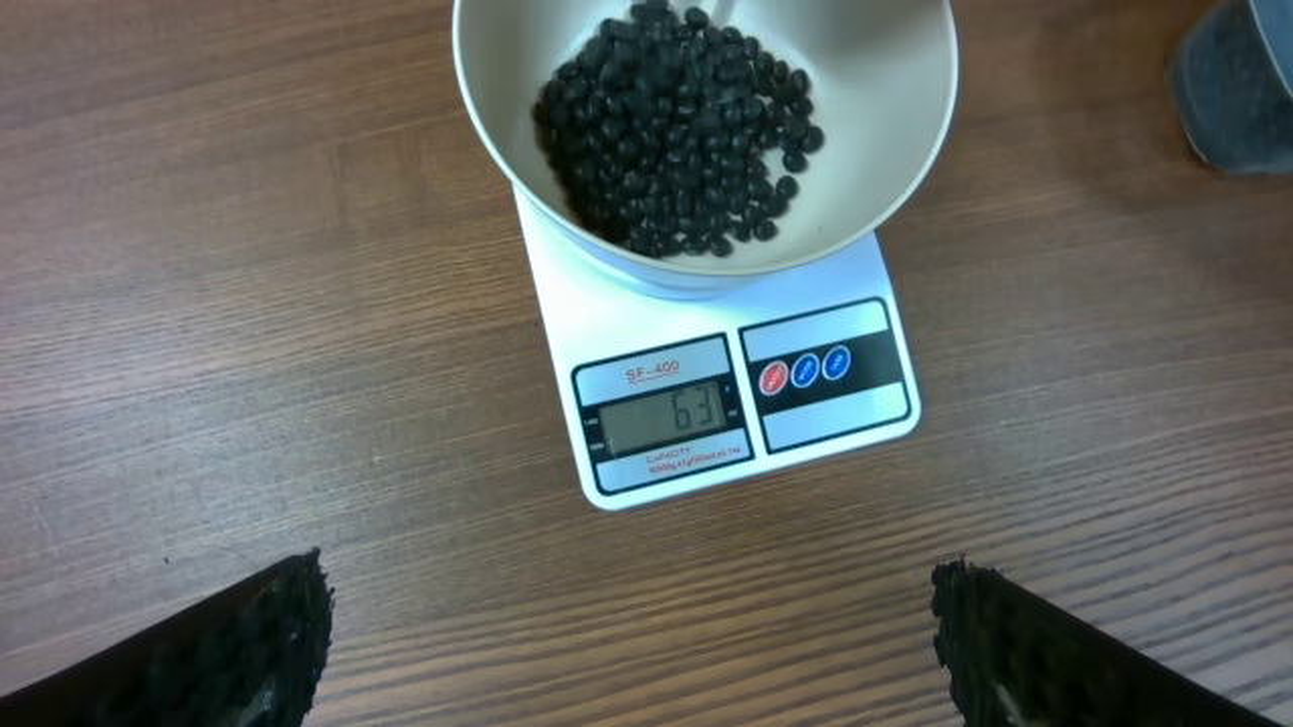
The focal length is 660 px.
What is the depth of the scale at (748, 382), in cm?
28.9
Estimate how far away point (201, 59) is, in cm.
30.9
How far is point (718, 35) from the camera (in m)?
0.277
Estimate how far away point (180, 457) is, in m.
0.277
